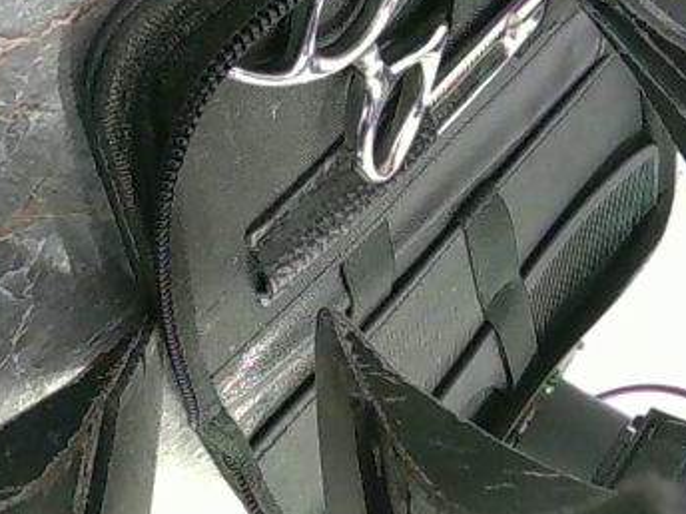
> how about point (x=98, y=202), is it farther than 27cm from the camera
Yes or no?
no
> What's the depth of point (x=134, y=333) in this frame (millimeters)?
~127mm
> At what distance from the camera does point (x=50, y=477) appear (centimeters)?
~7.2cm
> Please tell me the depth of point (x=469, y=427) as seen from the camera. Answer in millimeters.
~94mm
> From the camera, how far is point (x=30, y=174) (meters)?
~0.105m
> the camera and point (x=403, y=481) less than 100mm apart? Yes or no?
yes
